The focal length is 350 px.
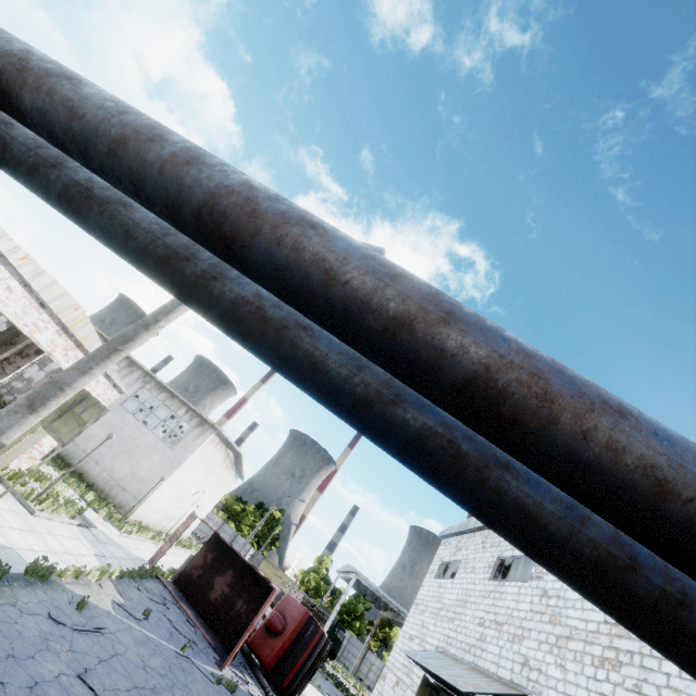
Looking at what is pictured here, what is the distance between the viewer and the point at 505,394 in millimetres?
1716

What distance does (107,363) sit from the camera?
20.0 ft

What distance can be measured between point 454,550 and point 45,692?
18587 millimetres

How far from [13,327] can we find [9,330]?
0.66ft

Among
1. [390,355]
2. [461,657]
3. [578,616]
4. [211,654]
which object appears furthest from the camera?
[211,654]

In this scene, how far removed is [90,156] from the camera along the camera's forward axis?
242 centimetres

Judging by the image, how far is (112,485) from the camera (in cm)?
2356

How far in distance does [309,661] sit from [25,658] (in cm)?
1477

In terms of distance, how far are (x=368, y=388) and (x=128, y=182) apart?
2.20 meters

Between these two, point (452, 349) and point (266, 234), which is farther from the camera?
point (266, 234)

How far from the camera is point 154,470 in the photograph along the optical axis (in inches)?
963

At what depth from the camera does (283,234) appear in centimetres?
201

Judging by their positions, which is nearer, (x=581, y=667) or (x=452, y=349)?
(x=452, y=349)

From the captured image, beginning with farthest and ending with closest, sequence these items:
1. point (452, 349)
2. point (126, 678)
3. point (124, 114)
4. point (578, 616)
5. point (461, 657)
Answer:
point (461, 657) > point (578, 616) > point (126, 678) > point (124, 114) > point (452, 349)

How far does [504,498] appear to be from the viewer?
2.45 metres

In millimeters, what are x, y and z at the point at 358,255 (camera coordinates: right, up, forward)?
(59, 528, 1977)

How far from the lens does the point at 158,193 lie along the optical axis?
225cm

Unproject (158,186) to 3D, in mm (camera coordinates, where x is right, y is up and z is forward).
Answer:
(-1216, 1035, 2230)

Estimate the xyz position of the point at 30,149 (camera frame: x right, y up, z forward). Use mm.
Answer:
(-3256, 2038, 3574)

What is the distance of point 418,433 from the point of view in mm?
2594

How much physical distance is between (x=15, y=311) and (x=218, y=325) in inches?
480

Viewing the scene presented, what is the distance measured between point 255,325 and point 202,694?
1364 cm

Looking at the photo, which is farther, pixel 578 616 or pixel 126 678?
pixel 578 616
